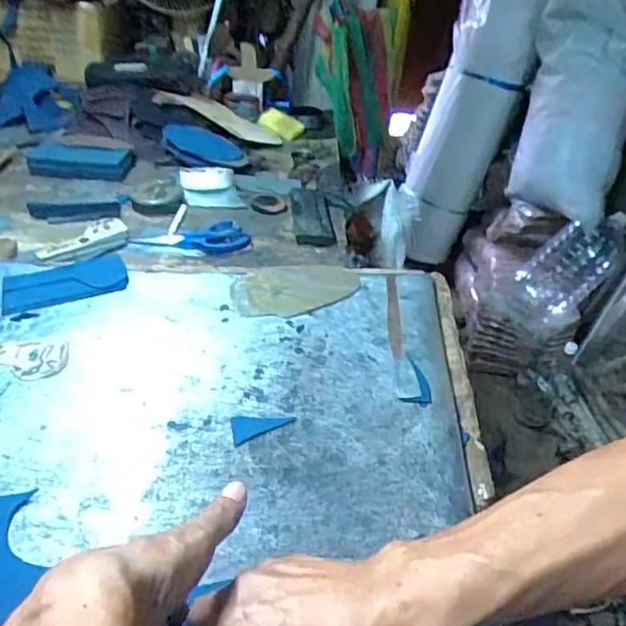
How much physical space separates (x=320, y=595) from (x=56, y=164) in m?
0.90

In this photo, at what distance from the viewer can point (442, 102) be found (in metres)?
2.17

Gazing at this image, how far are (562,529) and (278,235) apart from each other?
0.62 meters

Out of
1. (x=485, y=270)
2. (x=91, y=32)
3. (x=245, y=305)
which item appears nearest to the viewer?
(x=245, y=305)

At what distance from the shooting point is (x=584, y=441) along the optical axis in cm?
175.5

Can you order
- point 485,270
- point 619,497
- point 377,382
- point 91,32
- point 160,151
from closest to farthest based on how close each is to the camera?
point 619,497, point 377,382, point 160,151, point 91,32, point 485,270

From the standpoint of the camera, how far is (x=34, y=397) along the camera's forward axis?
1.808 feet

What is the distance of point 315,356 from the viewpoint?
1.988 ft

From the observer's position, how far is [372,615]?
29.1 centimetres

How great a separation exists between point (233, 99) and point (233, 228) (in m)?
0.52

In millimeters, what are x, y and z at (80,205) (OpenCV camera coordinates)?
(-327, -152, 849)

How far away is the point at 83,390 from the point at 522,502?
16.06 inches

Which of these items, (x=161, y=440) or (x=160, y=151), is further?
(x=160, y=151)

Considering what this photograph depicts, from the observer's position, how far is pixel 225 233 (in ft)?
2.72

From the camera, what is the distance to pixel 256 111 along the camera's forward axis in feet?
4.06

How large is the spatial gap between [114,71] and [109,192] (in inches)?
17.58

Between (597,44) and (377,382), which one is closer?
(377,382)

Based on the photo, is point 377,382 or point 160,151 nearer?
point 377,382

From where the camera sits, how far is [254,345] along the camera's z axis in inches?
24.35

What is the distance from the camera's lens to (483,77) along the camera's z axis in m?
2.06

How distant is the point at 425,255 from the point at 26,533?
2029 millimetres

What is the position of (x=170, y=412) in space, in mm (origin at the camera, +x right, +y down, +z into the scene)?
(-128, 90, 542)

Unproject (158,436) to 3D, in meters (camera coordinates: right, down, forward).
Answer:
(-0.133, 0.107, 0.520)
